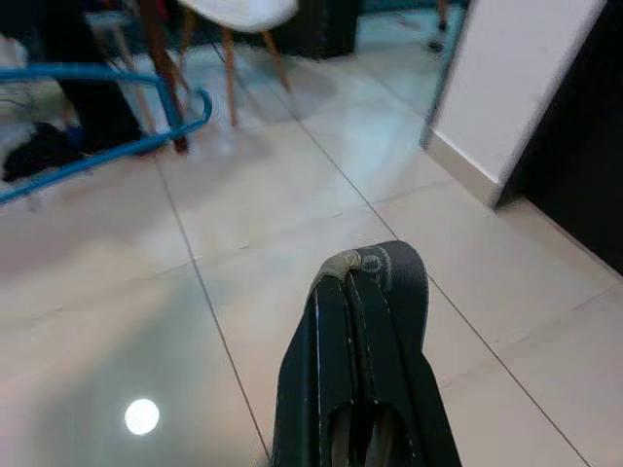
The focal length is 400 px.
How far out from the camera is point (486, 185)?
1.24 m

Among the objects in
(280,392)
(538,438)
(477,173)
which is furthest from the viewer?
(477,173)

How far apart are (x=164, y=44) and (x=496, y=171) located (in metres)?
1.04

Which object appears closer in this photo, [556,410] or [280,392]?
[280,392]

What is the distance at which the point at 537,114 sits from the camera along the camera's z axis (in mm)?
1001

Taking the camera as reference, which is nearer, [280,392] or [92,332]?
[280,392]

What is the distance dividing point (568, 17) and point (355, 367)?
1.08 metres

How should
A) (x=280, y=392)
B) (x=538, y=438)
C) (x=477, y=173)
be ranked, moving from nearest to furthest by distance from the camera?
(x=280, y=392) → (x=538, y=438) → (x=477, y=173)

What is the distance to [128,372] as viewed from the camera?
0.87m

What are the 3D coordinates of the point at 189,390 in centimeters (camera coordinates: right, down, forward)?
(-26.5, 35.2, 85.3)

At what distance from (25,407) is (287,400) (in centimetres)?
100.5

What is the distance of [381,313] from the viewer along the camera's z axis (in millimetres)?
81

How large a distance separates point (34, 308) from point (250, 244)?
0.54m

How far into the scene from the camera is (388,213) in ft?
4.01

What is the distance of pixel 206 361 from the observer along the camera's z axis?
0.89 metres

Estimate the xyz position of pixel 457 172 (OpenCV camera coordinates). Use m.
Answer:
(0.490, -0.188, 1.334)

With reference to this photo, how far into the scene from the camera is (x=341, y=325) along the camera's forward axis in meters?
0.08

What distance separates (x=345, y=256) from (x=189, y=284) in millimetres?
973

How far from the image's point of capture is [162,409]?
0.83 m

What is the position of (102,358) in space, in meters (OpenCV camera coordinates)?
(-0.467, 0.291, 0.879)

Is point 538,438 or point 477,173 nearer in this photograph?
point 538,438

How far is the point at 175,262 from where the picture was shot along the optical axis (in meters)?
1.06

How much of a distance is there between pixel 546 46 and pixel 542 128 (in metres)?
0.21
